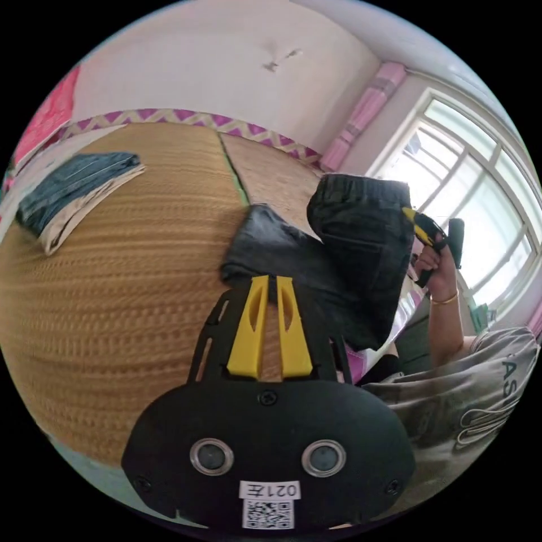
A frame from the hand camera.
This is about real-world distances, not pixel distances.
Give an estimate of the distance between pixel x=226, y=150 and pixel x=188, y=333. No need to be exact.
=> Somewhere around 117 cm.
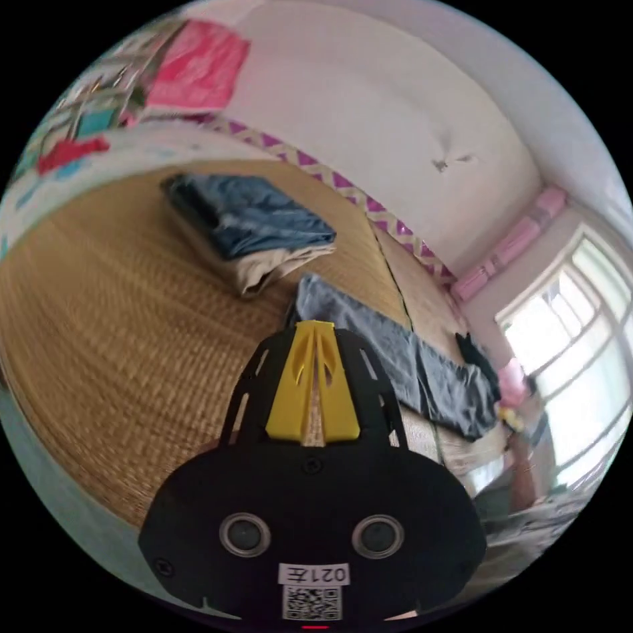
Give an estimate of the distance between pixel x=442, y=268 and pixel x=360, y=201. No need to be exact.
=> Somewhere around 147 cm.
